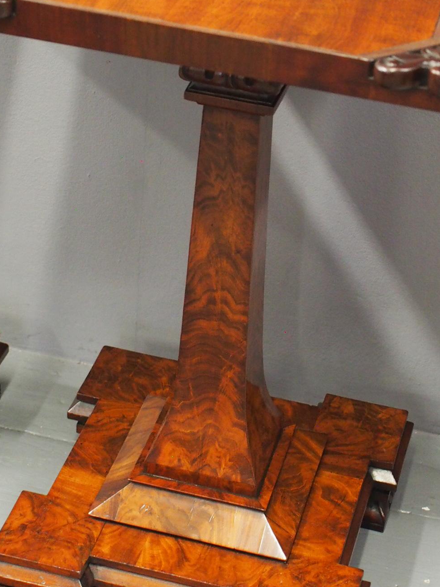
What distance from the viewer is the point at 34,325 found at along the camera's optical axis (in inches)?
91.8

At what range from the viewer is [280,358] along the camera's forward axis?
2.24 m

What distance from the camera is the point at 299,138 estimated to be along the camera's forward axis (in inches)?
78.7

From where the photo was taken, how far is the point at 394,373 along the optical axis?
2.20m

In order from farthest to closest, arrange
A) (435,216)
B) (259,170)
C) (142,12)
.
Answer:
1. (435,216)
2. (259,170)
3. (142,12)

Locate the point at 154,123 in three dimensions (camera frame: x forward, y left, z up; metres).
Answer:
(2.04, 0.11, 0.28)

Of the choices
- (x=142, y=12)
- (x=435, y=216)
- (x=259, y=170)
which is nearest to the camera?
(x=142, y=12)

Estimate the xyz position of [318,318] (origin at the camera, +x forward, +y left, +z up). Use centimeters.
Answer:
(218, -17, -4)

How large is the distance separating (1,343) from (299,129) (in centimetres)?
63

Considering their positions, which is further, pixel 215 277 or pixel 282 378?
pixel 282 378

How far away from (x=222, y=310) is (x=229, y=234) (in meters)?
0.11

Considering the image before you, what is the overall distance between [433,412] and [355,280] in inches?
11.6

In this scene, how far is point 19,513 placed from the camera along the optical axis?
182 centimetres

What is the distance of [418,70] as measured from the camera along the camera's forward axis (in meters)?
1.23

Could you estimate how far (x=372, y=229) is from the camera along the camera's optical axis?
2067 millimetres

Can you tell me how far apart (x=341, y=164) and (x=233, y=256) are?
386 millimetres

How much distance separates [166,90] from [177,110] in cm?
4

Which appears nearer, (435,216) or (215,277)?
(215,277)

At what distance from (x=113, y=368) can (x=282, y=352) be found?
1.00 ft

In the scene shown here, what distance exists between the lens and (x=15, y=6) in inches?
51.1

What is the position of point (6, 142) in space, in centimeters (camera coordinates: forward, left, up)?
(214, 36, 26)

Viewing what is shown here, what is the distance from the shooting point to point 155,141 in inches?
81.2

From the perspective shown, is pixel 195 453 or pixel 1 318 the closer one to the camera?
pixel 195 453
